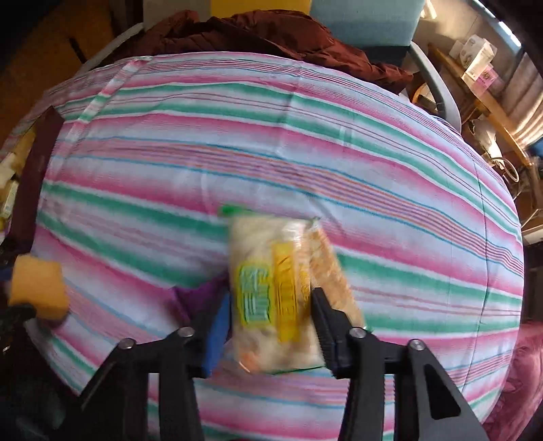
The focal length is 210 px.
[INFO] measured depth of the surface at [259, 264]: 12 cm
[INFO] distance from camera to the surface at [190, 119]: 20 cm
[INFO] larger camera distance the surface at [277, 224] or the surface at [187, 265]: The surface at [187, 265]
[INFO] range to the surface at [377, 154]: 20 cm
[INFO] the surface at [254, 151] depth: 19 cm
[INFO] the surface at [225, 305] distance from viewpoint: 11 cm
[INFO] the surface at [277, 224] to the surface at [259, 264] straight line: 3 cm
